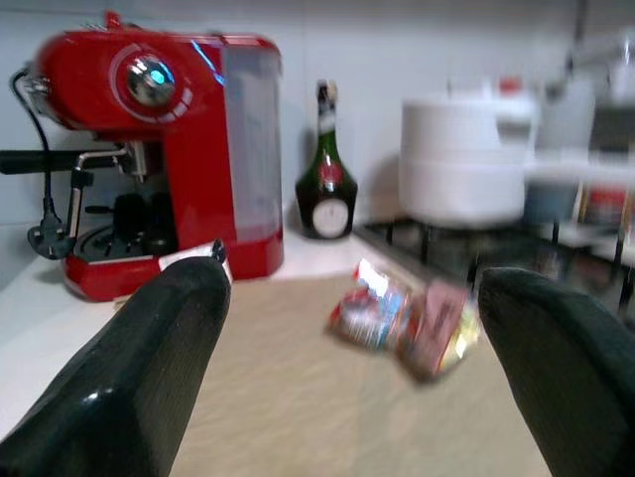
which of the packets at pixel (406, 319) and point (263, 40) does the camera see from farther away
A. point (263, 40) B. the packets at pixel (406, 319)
A
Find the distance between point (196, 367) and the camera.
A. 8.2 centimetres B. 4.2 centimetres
A
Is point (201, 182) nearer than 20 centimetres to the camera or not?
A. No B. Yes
A
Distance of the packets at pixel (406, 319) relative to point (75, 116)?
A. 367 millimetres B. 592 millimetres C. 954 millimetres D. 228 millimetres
A
